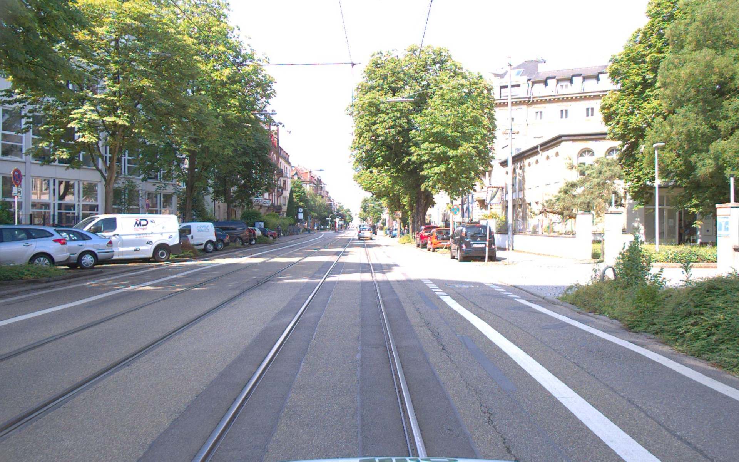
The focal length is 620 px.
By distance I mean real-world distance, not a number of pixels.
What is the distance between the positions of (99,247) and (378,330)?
1694 centimetres

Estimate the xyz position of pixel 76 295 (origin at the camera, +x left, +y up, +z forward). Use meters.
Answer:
(6.55, -1.43, 13.59)

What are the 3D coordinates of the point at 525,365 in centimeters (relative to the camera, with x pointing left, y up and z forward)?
(-167, -147, 691)

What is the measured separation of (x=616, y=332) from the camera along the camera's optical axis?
31.3 ft

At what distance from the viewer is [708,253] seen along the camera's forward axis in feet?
54.2

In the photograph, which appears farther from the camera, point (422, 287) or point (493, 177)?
point (493, 177)

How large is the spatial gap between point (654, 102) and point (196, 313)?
2672 centimetres

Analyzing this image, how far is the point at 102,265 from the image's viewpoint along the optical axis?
22.9 m

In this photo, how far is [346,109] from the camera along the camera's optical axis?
170 feet

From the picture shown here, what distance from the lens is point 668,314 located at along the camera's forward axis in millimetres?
9297

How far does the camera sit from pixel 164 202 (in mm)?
55503

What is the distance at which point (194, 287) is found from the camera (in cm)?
1509

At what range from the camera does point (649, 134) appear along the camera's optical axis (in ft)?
103

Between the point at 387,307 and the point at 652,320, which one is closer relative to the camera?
the point at 652,320

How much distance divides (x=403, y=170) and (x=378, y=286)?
4254 centimetres

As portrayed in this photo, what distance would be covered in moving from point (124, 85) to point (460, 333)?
24828 mm

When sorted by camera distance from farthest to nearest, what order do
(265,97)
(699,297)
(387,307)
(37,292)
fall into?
(265,97)
(37,292)
(387,307)
(699,297)

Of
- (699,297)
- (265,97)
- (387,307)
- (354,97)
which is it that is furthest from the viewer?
(354,97)

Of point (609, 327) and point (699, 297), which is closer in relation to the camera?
point (699, 297)

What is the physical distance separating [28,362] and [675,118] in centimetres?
2684

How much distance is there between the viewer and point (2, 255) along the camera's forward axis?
18.5 metres

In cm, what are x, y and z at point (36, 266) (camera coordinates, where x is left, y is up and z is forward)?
(944, -103, 1732)

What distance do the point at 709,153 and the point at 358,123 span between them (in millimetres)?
30045
